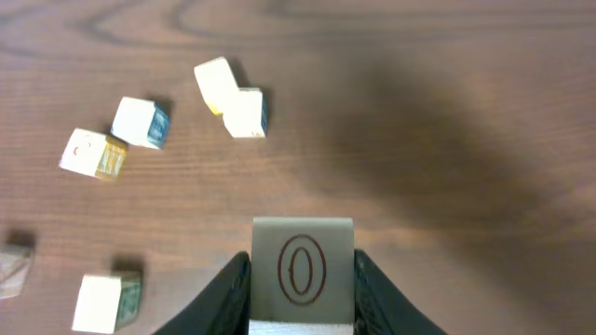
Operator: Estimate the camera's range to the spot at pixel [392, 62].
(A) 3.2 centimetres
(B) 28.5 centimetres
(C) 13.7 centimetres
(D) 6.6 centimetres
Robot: B
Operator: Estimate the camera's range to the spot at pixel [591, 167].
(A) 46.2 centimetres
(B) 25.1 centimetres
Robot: B
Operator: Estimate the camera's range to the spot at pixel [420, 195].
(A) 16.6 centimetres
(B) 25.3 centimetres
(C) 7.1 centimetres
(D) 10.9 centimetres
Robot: B
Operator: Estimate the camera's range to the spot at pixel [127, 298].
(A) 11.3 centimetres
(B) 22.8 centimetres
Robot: B
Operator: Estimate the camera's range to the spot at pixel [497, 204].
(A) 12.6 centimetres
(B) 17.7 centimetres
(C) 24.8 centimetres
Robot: C
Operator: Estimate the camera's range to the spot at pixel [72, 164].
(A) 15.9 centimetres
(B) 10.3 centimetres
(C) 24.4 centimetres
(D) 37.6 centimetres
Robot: C
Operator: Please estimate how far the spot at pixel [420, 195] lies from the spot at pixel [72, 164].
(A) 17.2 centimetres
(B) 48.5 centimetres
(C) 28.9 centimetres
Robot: C
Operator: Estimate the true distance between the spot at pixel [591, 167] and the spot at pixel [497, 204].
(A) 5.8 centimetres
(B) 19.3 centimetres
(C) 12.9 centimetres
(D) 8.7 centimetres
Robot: D
